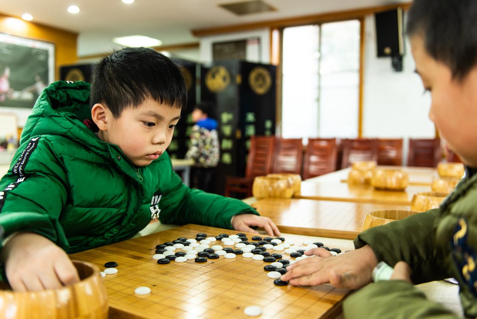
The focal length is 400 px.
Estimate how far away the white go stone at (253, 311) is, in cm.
57.4
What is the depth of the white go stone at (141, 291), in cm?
64.7
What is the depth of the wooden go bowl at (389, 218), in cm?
95.8
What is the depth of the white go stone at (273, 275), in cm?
74.3
